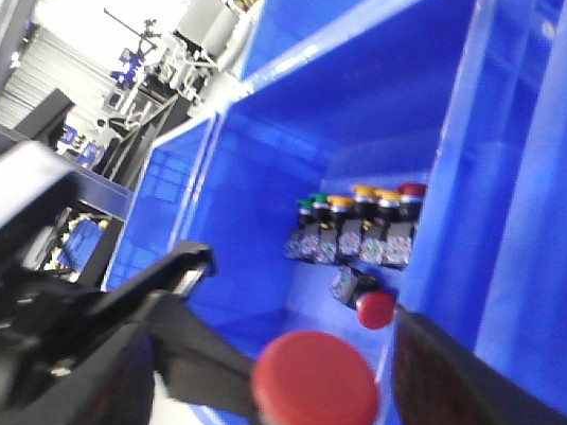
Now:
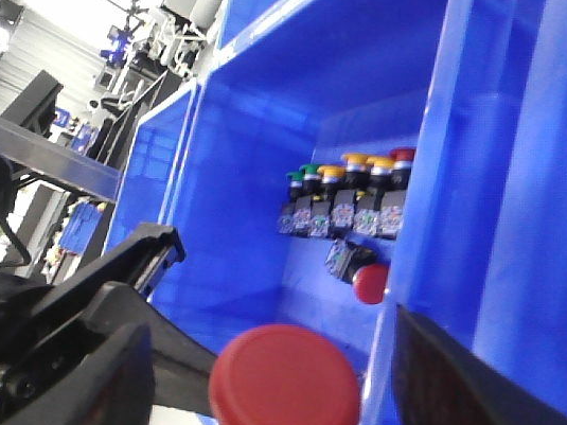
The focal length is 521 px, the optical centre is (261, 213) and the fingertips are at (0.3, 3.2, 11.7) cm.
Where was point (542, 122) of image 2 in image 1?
[539, 170]
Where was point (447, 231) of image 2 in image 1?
[453, 262]
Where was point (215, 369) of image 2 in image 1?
[261, 363]
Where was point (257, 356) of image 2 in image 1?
[295, 354]
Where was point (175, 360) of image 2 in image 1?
[214, 360]
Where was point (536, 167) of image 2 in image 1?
[534, 208]
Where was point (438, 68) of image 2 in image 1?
[450, 117]
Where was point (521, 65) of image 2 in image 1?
[523, 117]
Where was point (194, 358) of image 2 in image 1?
[230, 359]
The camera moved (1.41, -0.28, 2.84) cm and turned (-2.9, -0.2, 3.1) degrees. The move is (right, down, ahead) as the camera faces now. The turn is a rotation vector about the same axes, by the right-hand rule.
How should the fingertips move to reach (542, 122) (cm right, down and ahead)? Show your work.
In image 1: (539, 170)
Lens distortion: small
Without the rotation = (539, 170) rotated by (2.9, 0.2, -3.1) degrees = (540, 128)
Shift in y = 128 − 122 = 6 px, too small to triangulate
Depth by eye ≈ 17.5 cm
Right of the camera = (x − centre x) × depth ÷ focal length = (542 − 261) × 17.5 ÷ 521 = 9.4 cm
Down from the camera = (y − centre y) × depth ÷ focal length = (122 − 213) × 17.5 ÷ 521 = -3.1 cm
Offset = (right, down, depth) − fingertips = (9.4, -3.1, 17.5) − (0.3, 3.2, 11.7) = (9.1, -6.3, 5.8) cm
Would closing now pinch that exact spot? no
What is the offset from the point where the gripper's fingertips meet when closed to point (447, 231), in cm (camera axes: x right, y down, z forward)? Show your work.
In image 1: (453, 262)
Lens distortion: small
Without the rotation = (453, 262) rotated by (2.9, 0.2, -3.1) degrees = (456, 225)
Shift in x = 456 − 447 = 9 px, too small to triangulate
Depth by eye ≈ 22.0 cm
Right of the camera = (x − centre x) × depth ÷ focal length = (447 − 261) × 22.0 ÷ 521 = 7.9 cm
Down from the camera = (y − centre y) × depth ÷ focal length = (231 − 213) × 22.0 ÷ 521 = 0.8 cm
Offset = (right, down, depth) − fingertips = (7.9, 0.8, 22.0) − (0.3, 3.2, 11.7) = (7.6, -2.4, 10.3) cm
Would closing now pinch that exact spot? no
